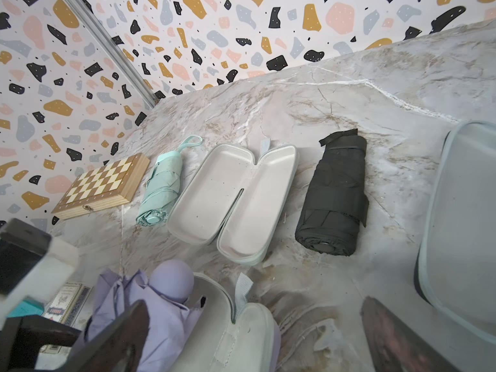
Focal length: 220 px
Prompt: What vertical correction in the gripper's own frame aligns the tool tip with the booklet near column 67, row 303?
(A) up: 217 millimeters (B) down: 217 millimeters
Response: (B) down: 217 millimeters

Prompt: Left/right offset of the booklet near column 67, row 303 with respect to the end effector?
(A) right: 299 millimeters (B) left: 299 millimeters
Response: (B) left: 299 millimeters

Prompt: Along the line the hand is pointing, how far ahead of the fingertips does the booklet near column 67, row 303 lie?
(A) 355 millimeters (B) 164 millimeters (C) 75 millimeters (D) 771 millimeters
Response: (B) 164 millimeters

